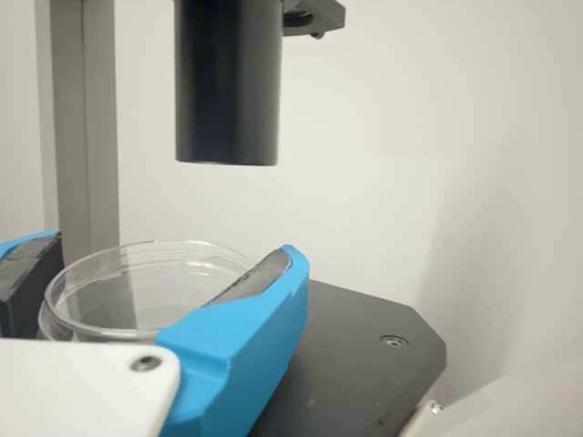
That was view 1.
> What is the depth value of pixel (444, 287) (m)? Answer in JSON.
{"estimate_m": 0.372}
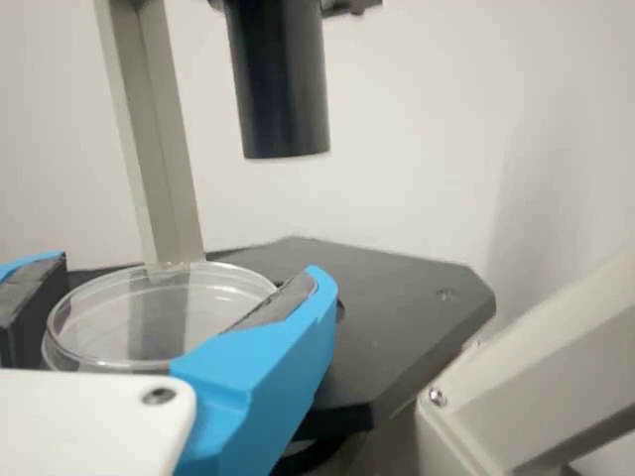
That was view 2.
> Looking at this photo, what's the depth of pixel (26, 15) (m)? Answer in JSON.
{"estimate_m": 0.867}
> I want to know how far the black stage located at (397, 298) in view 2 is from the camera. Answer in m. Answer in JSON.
{"estimate_m": 0.230}
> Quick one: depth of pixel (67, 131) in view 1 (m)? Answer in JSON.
{"estimate_m": 0.250}
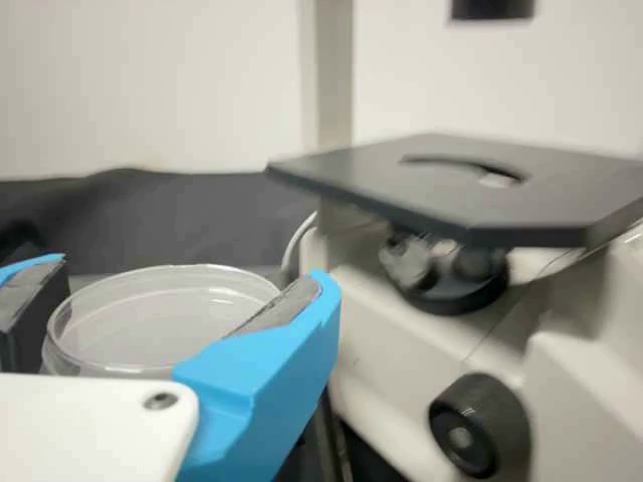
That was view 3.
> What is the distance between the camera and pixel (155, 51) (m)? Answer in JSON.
{"estimate_m": 1.001}
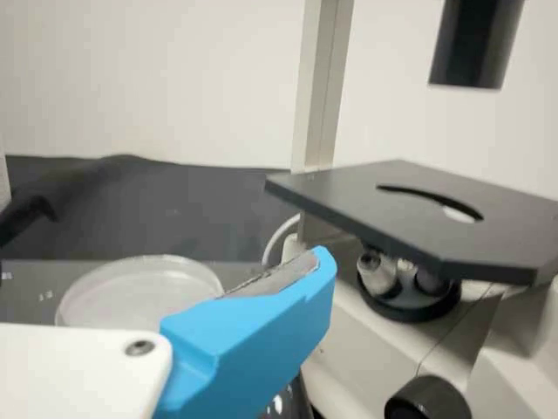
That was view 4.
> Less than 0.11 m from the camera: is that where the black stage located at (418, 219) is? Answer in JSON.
{"estimate": false}
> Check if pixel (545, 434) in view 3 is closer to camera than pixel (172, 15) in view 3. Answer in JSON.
{"estimate": true}
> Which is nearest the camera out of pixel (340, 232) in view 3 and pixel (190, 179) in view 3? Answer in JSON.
{"estimate": "pixel (340, 232) in view 3"}
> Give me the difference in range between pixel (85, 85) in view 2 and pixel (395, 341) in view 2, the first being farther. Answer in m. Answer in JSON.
{"estimate_m": 0.741}
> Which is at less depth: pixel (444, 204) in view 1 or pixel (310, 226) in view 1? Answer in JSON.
{"estimate": "pixel (444, 204) in view 1"}
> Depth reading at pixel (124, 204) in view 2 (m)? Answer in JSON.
{"estimate_m": 1.002}
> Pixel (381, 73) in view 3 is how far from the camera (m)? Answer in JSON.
{"estimate_m": 0.986}
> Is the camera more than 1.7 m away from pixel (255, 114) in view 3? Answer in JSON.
{"estimate": false}
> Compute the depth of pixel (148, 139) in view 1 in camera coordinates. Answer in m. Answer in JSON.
{"estimate_m": 0.585}
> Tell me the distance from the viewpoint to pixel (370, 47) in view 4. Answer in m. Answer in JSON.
{"estimate_m": 1.014}
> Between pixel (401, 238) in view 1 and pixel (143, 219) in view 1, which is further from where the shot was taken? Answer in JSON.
{"estimate": "pixel (143, 219) in view 1"}
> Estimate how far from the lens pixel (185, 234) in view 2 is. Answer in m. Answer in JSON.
{"estimate_m": 0.341}
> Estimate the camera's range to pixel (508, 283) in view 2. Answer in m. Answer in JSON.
{"estimate_m": 0.411}
